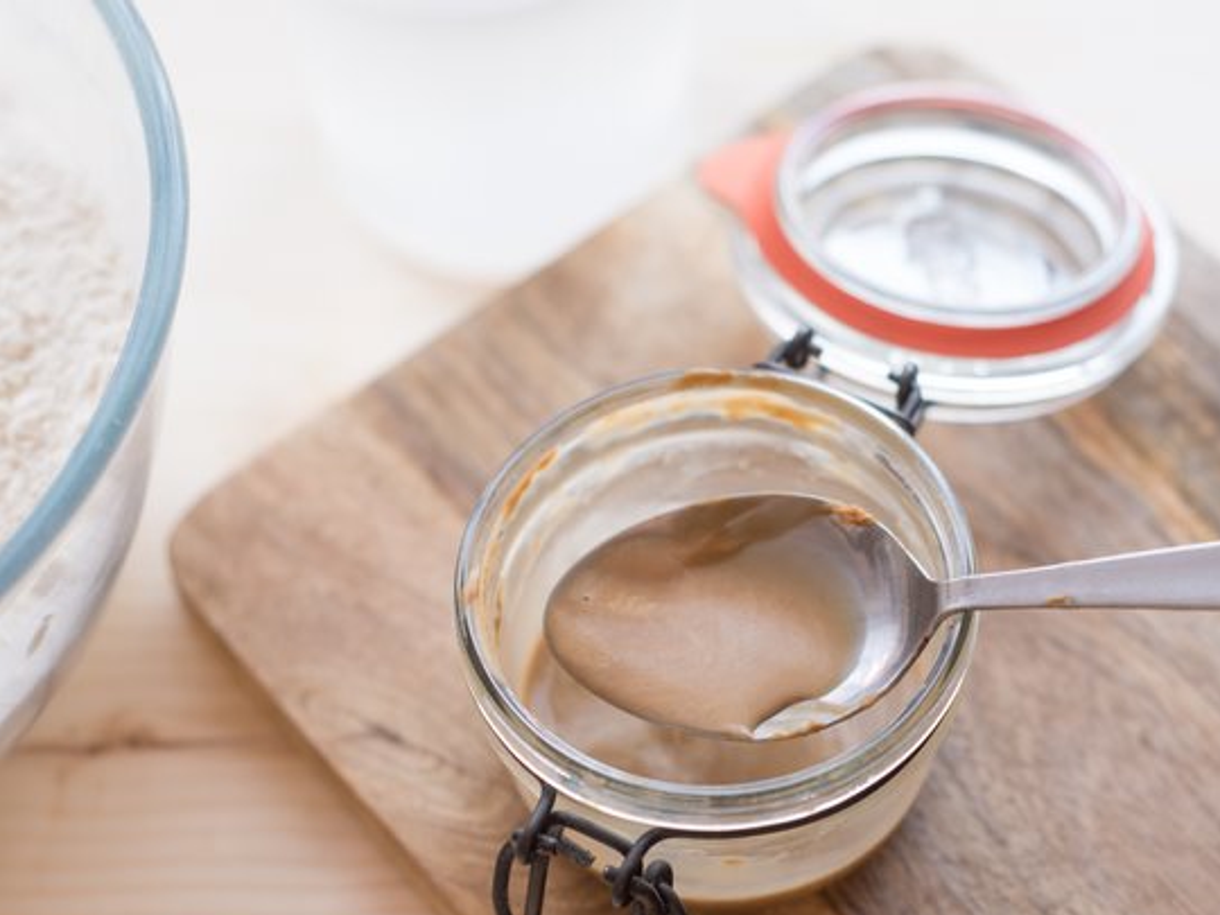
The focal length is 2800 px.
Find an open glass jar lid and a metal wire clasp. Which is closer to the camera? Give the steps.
Open glass jar lid: at (950, 247), depth ≈ 55.1 cm
Metal wire clasp: at (624, 895), depth ≈ 43.7 cm
Comparison: 43.7 < 55.1
Closer to the camera: metal wire clasp
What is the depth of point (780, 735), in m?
0.46
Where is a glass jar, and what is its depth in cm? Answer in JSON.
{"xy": [837, 412], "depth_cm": 48.0}
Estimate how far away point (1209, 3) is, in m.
0.65
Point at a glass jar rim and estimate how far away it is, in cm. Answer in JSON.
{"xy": [703, 798], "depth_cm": 43.4}
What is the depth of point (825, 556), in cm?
46.9
